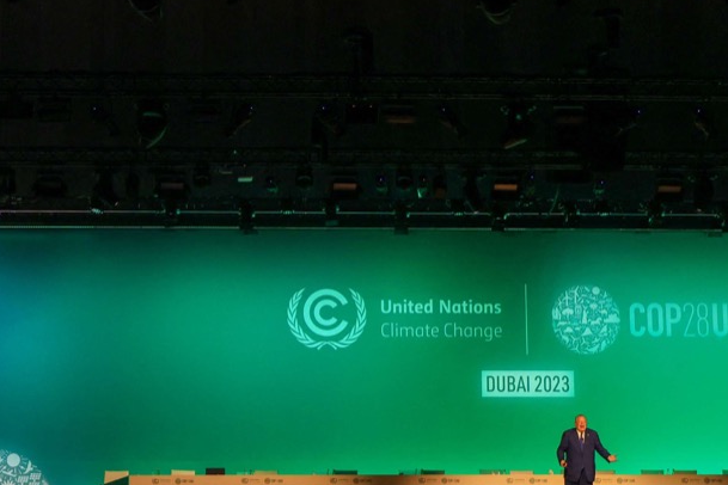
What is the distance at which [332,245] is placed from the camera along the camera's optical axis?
66.0 feet

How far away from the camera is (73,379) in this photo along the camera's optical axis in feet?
63.0

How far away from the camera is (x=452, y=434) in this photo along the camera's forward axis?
65.2 ft

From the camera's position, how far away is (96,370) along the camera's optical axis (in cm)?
1929

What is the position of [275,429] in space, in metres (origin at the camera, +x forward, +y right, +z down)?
(19.56, -1.40, 2.97)

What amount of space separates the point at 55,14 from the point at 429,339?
7773mm

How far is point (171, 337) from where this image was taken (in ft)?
64.2

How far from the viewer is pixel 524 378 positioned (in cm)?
2014

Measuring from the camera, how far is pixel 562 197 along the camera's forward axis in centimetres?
1958

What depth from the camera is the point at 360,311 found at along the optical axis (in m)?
20.0

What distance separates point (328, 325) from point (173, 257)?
2720 mm

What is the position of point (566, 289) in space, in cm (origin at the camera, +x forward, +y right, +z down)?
(2045, 323, 76)

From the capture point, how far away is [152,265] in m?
19.7

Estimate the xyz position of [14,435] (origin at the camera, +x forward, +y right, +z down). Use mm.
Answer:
(18868, -5440, 3025)

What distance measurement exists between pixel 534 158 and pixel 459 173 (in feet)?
8.62

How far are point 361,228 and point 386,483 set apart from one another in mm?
4874

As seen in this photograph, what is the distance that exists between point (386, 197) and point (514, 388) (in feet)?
12.4

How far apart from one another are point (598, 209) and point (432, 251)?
2.66 metres
